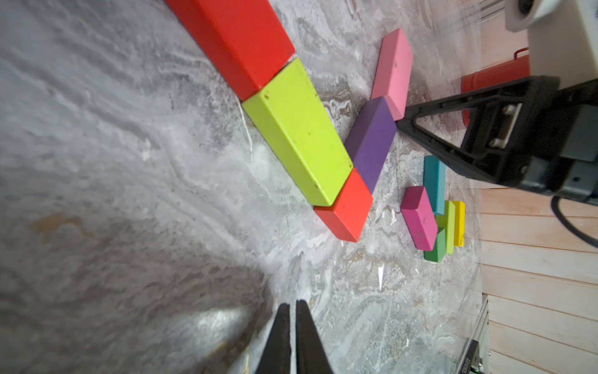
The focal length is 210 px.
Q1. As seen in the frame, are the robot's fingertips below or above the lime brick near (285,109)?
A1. Below.

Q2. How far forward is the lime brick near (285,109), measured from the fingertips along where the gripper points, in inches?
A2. 1.1

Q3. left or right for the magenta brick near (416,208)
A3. right

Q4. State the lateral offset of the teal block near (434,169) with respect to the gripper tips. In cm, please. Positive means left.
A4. -15.4

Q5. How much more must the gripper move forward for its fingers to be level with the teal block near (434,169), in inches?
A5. 5.9

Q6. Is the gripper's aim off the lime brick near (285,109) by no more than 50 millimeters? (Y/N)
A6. N.

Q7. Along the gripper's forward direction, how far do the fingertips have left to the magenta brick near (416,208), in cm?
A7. 9.5

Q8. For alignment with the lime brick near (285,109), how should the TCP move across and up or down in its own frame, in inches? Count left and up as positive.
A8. [0.1, 3.0]

